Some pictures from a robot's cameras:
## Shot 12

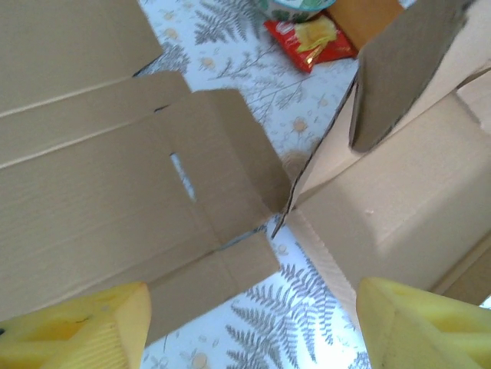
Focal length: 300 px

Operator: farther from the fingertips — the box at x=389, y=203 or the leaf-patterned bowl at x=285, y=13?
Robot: the leaf-patterned bowl
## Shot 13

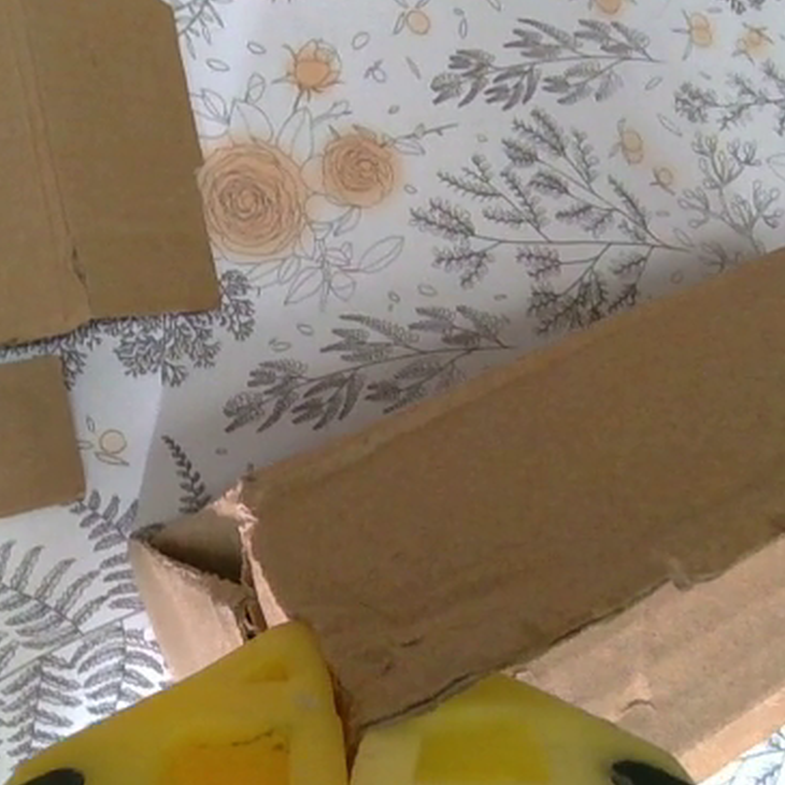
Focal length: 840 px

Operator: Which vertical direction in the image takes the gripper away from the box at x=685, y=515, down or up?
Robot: down
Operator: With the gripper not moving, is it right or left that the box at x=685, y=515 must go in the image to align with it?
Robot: left
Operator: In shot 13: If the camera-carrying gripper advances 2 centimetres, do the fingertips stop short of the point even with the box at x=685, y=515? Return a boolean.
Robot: false
